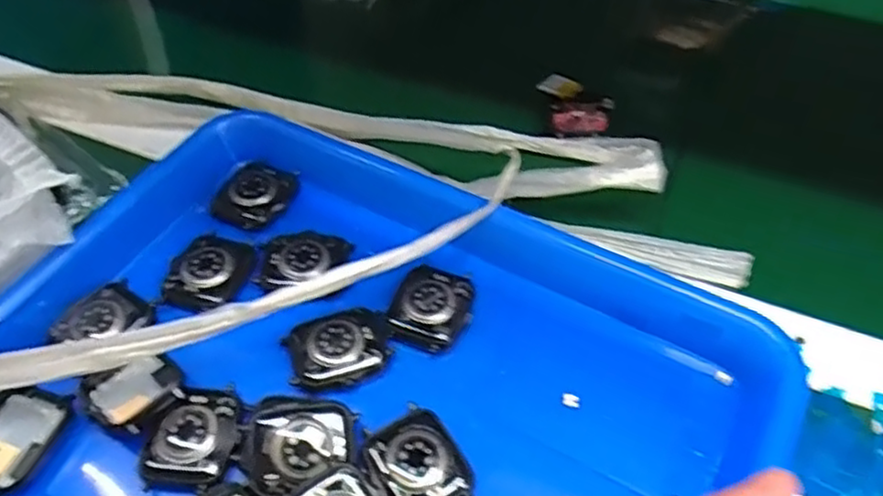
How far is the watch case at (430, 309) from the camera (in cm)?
33.6
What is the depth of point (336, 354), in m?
0.32
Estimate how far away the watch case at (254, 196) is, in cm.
37.8
